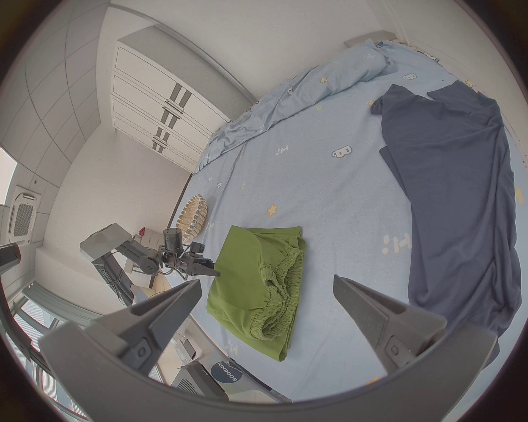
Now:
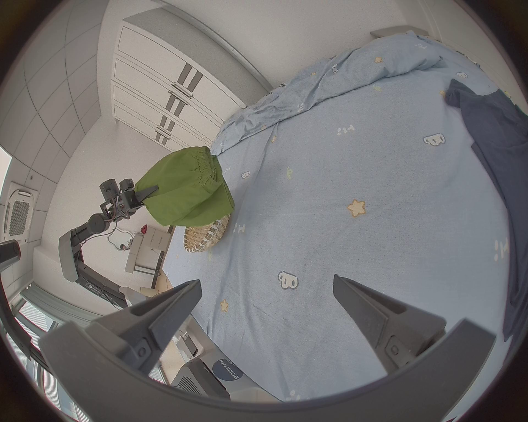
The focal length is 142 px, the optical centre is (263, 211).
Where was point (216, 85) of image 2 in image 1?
[203, 102]
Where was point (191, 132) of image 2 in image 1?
[184, 142]
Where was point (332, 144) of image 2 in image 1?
[271, 162]
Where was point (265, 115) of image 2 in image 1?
[238, 134]
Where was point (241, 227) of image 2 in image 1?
[211, 225]
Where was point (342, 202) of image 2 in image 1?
[265, 205]
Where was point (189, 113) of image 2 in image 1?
[181, 125]
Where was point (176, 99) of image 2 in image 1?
[170, 113]
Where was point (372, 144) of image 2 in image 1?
[294, 161]
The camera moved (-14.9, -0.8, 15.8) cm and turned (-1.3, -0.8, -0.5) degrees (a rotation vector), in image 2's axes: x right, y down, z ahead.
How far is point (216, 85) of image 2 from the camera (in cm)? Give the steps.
Same point in image 1: (203, 102)
Lens distortion: too large to triangulate
Depth by eye ~ 91.9 cm
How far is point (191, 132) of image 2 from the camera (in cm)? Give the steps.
Same point in image 1: (184, 142)
Lens distortion: too large to triangulate
Depth by eye ~ 150.5 cm
